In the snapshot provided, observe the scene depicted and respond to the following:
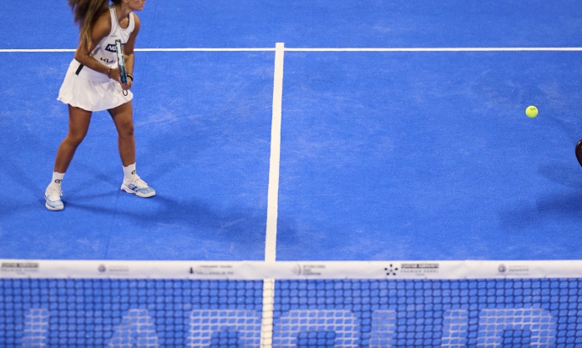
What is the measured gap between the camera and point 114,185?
16407 millimetres

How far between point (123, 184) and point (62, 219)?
2.98 feet

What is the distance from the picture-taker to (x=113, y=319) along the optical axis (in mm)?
12421

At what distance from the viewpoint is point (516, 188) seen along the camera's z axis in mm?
16392

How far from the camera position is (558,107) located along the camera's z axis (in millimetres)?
19121

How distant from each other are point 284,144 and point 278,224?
2.52m

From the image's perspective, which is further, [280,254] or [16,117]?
[16,117]

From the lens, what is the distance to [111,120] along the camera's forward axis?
19.0 metres

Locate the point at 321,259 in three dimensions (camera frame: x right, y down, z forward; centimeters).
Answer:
(21, 60, 1438)

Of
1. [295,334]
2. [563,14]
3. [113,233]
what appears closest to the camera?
[295,334]

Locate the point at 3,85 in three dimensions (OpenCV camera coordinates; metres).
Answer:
(-2.81, -0.87, 20.06)

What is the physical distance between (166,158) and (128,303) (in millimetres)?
4740

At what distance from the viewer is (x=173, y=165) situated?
56.1 ft

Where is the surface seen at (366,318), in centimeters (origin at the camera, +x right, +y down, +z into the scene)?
(46, 88, 1252)

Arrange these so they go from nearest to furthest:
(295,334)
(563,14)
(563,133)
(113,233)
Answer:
1. (295,334)
2. (113,233)
3. (563,133)
4. (563,14)

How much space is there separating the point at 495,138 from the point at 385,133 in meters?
0.98

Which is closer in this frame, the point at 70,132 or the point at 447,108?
the point at 70,132

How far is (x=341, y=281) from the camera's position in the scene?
13280mm

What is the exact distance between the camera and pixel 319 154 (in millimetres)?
17484

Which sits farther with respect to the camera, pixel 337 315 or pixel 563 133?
pixel 563 133

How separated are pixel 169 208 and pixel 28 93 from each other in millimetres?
4400

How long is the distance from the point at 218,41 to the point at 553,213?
23.9 feet

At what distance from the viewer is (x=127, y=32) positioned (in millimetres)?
14523
